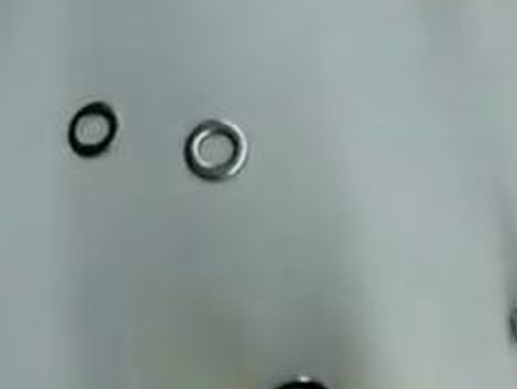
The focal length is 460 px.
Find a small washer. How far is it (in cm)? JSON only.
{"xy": [210, 171], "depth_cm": 13.7}
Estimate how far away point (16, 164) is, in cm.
13.9
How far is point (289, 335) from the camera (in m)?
0.125
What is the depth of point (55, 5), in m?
0.154
